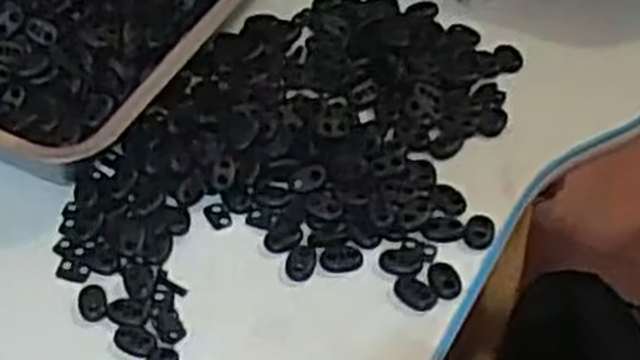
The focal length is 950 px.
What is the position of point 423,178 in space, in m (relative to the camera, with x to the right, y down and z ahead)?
(0.055, 0.000, 0.545)

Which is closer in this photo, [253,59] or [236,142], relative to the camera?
[236,142]

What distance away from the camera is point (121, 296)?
1.549 feet

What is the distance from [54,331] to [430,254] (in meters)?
0.20

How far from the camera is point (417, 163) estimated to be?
1.818ft

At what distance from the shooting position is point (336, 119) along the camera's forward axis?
56.0cm

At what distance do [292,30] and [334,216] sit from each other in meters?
0.17

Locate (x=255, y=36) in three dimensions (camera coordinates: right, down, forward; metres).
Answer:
(-0.043, -0.091, 0.627)

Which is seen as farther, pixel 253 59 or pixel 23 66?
pixel 253 59

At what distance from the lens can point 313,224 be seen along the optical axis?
1.689 feet

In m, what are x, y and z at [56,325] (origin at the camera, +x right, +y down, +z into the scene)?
(-0.131, 0.073, 0.461)

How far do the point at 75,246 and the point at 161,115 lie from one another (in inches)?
4.41

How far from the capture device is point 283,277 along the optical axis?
49.5 cm

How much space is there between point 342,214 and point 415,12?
19.5cm

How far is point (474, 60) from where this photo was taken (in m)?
0.62

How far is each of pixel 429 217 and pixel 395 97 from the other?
0.317 ft

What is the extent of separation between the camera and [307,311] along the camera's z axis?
18.94 inches

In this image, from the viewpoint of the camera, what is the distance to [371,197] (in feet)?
1.72

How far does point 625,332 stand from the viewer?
90.1cm

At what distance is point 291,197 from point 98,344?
0.14 metres
